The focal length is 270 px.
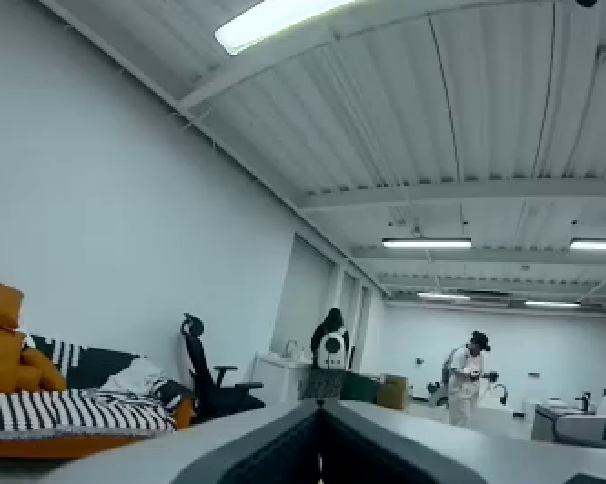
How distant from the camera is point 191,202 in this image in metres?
2.47

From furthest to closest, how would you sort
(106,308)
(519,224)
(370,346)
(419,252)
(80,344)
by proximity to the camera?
(370,346)
(419,252)
(519,224)
(106,308)
(80,344)

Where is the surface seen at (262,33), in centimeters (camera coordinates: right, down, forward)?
(-22.3, -113.5, 132.1)

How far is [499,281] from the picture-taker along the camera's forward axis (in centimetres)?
478.4

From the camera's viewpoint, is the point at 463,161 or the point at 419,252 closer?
the point at 463,161

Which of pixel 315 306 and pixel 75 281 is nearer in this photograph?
pixel 75 281

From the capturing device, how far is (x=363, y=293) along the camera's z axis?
582.5cm

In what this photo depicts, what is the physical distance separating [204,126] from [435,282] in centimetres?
510.7

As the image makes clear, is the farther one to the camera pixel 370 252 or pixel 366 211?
pixel 370 252

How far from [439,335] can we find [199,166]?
5659 millimetres

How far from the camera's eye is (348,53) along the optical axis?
167.5 centimetres

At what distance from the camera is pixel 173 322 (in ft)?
7.32

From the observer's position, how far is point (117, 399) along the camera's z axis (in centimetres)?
140.0

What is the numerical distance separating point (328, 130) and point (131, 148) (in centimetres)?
166.4

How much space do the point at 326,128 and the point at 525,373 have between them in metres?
6.12

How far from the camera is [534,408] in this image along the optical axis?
395.3 centimetres

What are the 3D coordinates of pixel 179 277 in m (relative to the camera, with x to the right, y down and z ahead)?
(-1.095, 0.301, 2.316)

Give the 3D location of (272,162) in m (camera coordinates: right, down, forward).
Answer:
(-0.352, -0.901, 3.089)

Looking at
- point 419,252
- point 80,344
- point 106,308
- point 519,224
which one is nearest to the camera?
point 80,344

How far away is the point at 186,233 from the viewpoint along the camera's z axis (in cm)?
240.2

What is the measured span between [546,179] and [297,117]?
7.969 ft

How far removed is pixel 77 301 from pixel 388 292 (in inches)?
224.21

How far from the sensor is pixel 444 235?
148.39 inches
